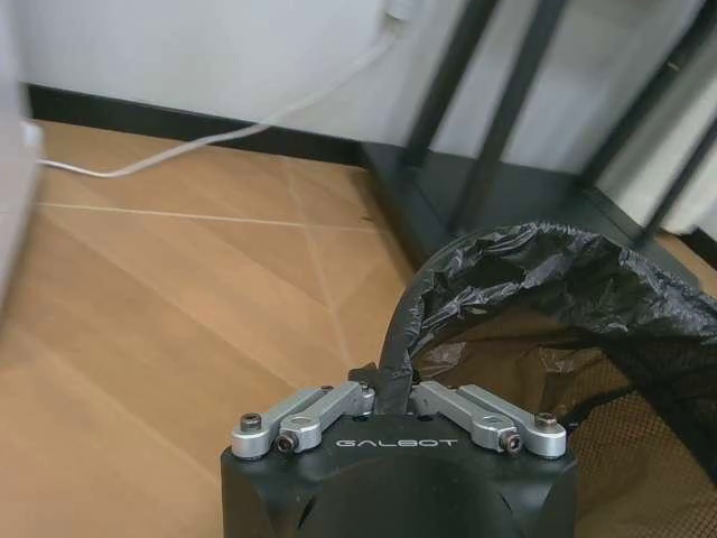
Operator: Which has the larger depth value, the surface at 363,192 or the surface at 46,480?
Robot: the surface at 363,192
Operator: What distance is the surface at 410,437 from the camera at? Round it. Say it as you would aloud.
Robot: fifteen centimetres
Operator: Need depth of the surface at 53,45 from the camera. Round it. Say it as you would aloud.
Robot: sixty-eight centimetres
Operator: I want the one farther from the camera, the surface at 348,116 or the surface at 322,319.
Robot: the surface at 348,116
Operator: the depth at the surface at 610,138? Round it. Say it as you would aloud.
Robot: one hundred four centimetres
